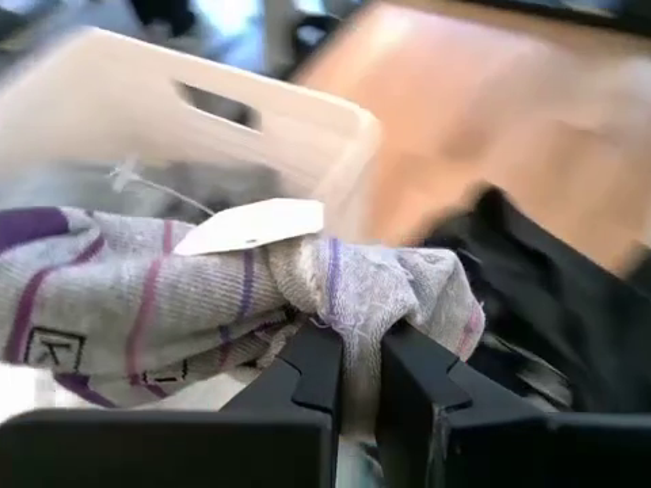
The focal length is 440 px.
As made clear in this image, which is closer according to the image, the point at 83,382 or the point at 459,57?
the point at 83,382

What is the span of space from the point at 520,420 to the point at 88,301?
8.7 cm

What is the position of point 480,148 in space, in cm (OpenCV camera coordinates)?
(18.2, -11.2, 52.8)

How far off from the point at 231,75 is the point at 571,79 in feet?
1.535

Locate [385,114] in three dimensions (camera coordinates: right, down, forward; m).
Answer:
(0.077, -0.168, 0.575)

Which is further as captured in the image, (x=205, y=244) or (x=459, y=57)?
(x=459, y=57)

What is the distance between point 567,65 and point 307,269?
628 mm

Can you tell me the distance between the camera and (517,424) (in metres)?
0.038

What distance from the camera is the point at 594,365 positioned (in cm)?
30.5

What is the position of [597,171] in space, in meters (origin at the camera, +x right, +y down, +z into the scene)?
(0.293, -0.079, 0.491)

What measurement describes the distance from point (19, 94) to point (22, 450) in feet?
1.318

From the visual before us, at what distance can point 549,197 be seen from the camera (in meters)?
0.480

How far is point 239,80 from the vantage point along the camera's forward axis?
307mm

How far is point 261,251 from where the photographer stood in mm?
103

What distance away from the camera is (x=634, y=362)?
0.307 meters

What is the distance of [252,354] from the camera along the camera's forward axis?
0.362 ft

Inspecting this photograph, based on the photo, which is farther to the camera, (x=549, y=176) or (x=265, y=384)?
(x=549, y=176)

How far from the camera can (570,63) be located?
586mm

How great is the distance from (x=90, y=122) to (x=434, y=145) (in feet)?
1.241

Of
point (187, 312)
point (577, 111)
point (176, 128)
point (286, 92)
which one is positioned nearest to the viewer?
point (187, 312)

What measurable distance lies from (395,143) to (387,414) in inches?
19.69

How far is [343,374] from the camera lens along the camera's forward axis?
8.4 cm

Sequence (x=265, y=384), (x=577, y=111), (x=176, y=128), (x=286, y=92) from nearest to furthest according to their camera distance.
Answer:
(x=265, y=384) < (x=286, y=92) < (x=176, y=128) < (x=577, y=111)
